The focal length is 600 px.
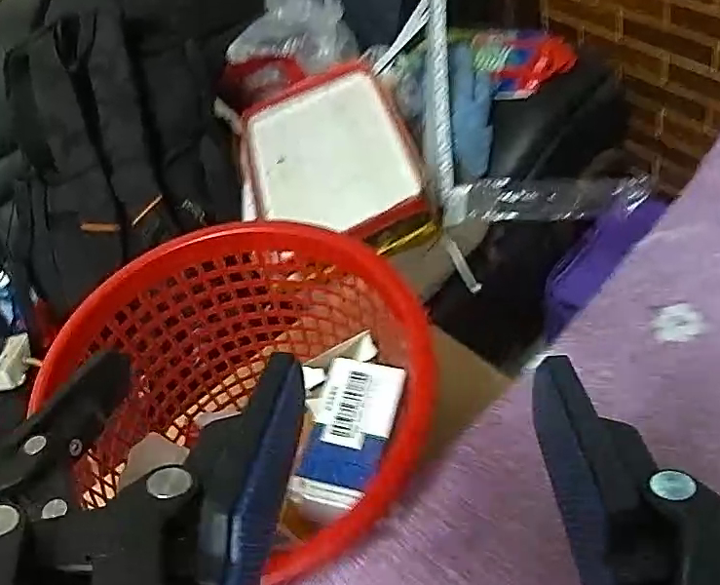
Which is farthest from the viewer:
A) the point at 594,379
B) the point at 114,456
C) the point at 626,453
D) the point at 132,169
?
the point at 132,169

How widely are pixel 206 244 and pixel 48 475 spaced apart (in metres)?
0.208

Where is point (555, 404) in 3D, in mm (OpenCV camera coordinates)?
(35, 21, 104)

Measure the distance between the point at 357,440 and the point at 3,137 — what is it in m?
0.908

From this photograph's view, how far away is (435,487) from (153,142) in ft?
2.093

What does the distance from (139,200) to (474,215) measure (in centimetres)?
44.4

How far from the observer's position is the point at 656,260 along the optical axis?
0.979 feet

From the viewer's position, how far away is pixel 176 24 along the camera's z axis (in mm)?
732

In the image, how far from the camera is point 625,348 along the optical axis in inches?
10.46

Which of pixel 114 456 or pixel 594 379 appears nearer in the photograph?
pixel 594 379

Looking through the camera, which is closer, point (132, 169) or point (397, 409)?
point (397, 409)

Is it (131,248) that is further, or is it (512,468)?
(131,248)

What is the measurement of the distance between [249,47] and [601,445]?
0.982m

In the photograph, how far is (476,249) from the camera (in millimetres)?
764

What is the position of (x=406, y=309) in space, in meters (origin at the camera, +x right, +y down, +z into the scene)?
(0.021, 0.008, 0.268)

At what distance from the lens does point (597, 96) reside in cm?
88.8

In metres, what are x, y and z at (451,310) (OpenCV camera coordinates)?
(0.117, 0.024, 0.762)

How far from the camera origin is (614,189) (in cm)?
74.7

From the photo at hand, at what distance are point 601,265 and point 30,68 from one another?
2.986 ft

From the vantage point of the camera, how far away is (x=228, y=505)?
83 mm

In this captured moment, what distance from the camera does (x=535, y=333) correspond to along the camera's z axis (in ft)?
3.150

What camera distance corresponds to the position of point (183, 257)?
33.0 centimetres

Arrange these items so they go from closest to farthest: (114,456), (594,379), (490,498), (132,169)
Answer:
(490,498) → (594,379) → (114,456) → (132,169)
